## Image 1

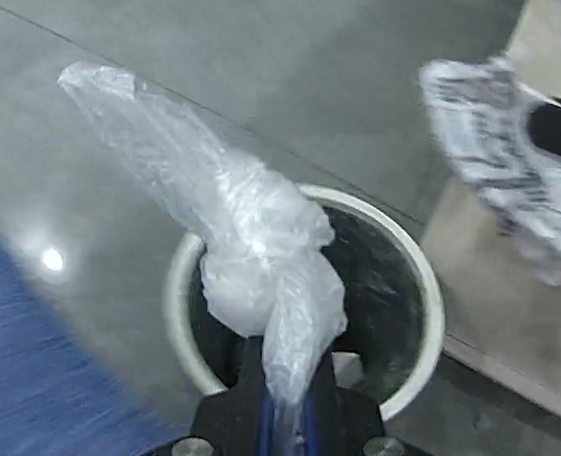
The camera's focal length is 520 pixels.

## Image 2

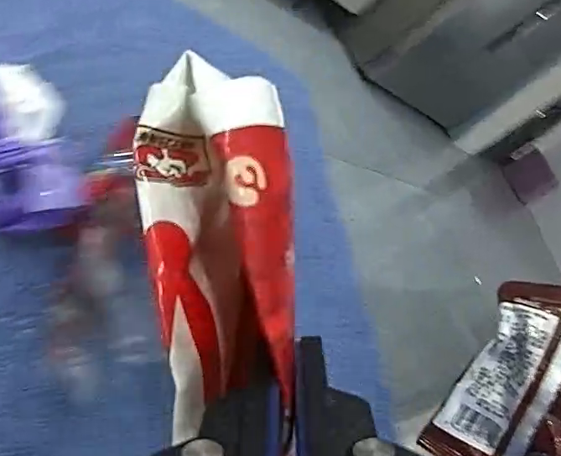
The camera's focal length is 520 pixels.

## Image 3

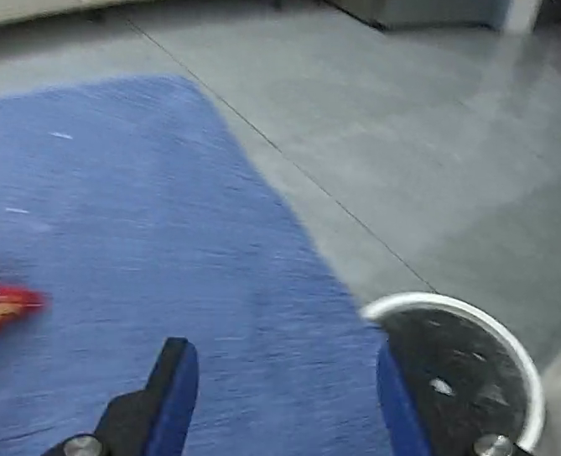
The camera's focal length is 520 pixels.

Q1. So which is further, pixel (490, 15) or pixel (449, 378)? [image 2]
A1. pixel (490, 15)

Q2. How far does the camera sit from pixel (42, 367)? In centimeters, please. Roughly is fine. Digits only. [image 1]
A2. 19

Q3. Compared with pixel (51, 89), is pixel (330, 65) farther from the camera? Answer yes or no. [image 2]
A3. yes

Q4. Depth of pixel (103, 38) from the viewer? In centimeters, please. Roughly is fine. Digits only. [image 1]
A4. 101

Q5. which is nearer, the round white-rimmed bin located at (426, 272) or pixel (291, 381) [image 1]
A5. pixel (291, 381)

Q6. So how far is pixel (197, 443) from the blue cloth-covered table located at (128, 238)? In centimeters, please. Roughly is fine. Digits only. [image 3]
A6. 14

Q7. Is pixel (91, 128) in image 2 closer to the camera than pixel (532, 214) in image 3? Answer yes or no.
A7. yes

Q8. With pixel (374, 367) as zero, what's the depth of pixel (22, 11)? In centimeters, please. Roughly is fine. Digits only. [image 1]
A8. 50

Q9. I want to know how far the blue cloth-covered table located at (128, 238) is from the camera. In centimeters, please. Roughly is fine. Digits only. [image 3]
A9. 32

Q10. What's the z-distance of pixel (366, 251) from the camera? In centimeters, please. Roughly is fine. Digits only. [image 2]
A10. 148

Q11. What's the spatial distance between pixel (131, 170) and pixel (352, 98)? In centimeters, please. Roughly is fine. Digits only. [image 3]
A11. 128

